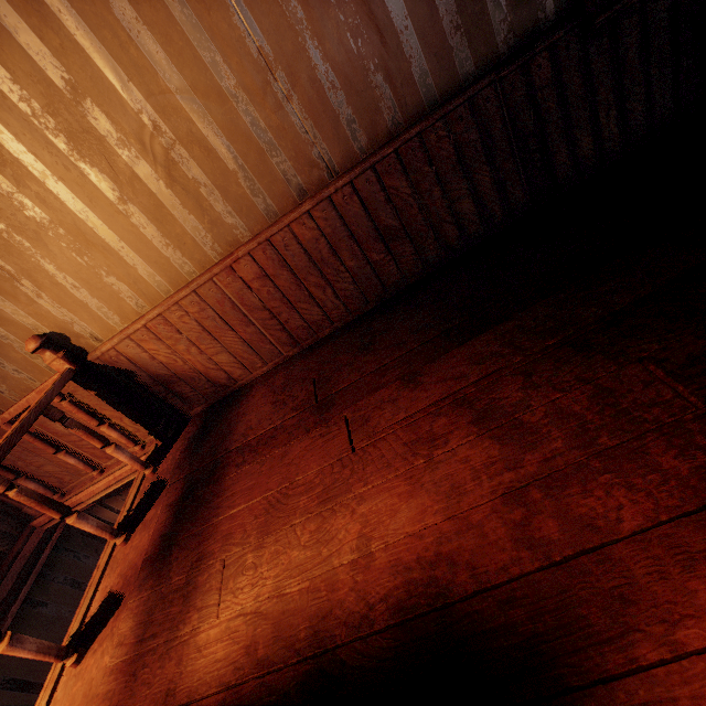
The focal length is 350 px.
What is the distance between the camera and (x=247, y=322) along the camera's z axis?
2.54 m

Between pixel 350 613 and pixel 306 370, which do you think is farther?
pixel 306 370

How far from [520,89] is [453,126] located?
1.28ft

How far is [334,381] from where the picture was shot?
2.22 metres

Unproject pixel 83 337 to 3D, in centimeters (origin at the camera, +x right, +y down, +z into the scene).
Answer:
(-190, -11, 249)

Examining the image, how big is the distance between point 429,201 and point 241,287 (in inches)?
53.3

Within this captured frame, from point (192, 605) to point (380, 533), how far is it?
98cm

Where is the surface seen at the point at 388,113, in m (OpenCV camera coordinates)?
(0.20, -1.34, 1.97)

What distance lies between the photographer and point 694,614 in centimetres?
82

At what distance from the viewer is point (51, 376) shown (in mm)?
2568

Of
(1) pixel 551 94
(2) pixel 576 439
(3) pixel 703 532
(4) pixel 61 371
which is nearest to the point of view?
(3) pixel 703 532

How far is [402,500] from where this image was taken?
55.7 inches

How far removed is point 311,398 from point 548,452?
1369mm

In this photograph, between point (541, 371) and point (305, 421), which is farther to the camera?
point (305, 421)

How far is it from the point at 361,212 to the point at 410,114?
1.91 ft

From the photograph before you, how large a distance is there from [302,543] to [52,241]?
2260mm

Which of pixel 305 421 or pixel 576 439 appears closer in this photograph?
pixel 576 439

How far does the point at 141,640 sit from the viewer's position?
1628mm

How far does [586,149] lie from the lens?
7.13ft

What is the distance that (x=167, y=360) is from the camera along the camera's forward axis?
104 inches

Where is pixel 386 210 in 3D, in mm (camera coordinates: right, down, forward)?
(212, -901, 2227)

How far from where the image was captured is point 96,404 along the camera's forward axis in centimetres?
278

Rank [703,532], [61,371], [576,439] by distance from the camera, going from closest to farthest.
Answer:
[703,532] → [576,439] → [61,371]
